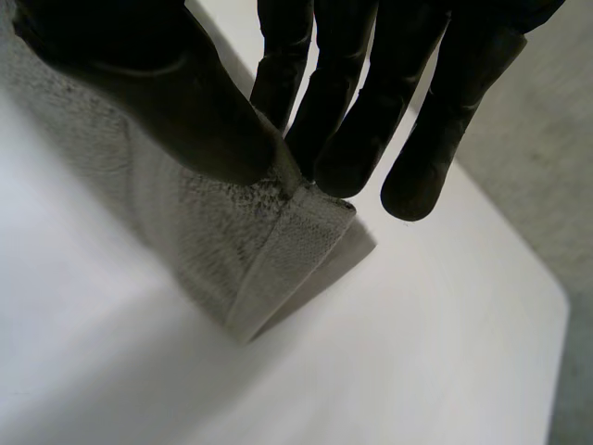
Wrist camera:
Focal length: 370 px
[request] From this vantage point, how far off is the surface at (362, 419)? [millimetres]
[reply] About 288 mm.
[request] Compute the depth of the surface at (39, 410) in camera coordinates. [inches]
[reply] About 7.7 in.
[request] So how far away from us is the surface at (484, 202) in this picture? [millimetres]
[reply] About 659 mm.
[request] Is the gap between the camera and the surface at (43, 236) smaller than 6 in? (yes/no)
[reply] No.
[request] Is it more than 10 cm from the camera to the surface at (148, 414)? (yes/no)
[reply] Yes.
